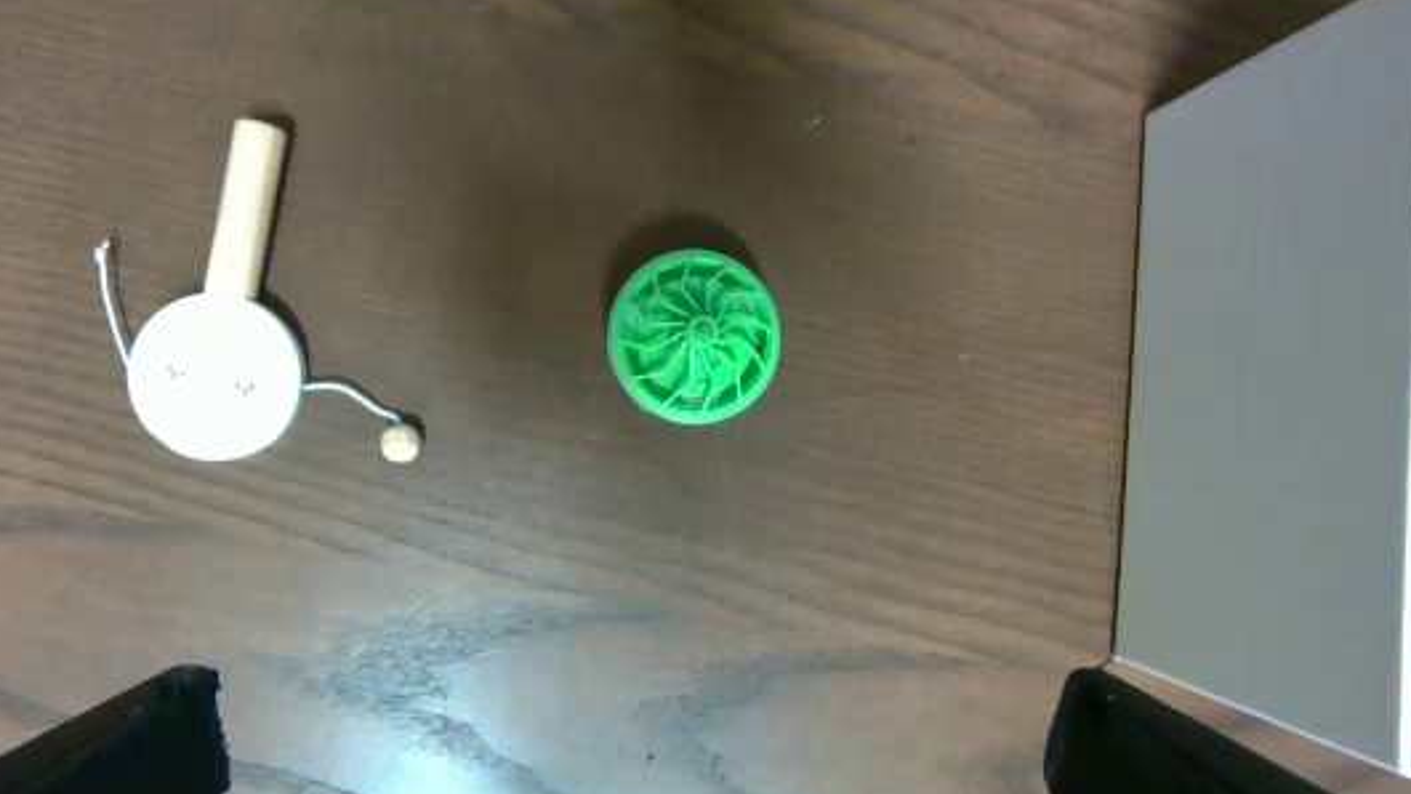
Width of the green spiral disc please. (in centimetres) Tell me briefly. Just about 5.1 centimeters.
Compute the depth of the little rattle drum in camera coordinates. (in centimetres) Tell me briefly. 25.9 centimeters or so.
